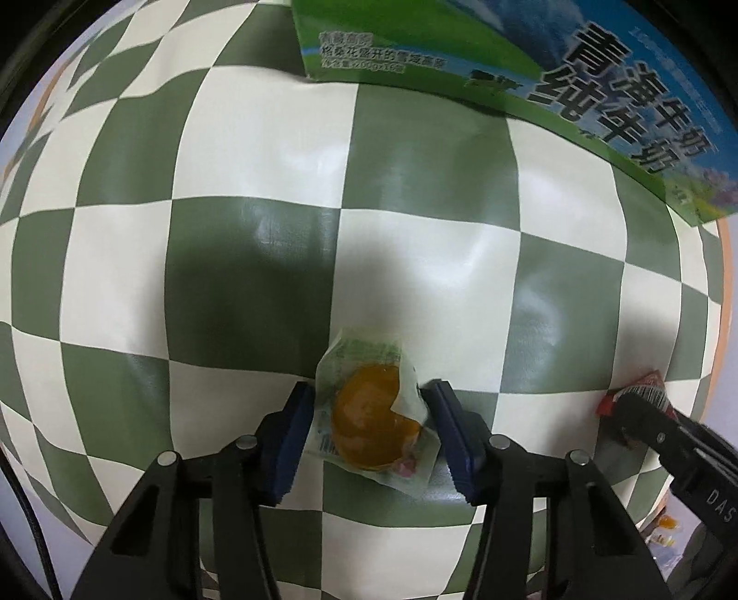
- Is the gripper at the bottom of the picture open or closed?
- The gripper is open, with its two fingers apart.
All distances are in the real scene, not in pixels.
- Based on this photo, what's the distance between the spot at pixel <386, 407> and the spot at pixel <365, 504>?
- 2.3 inches
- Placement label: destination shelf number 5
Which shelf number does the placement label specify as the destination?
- The placement label specifies shelf number 5.
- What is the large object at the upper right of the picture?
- A milk box
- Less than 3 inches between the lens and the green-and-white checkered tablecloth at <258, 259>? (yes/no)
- no
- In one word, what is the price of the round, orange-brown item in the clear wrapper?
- Indeterminable
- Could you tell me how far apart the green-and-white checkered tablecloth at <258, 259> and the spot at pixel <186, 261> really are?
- 1.5 inches
